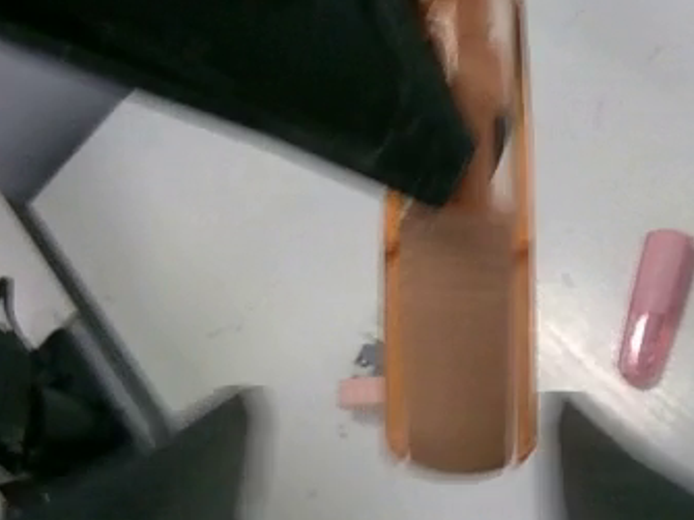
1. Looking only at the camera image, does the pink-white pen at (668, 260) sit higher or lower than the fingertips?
higher
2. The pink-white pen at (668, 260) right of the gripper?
yes
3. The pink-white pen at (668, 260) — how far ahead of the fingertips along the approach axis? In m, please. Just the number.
0.218
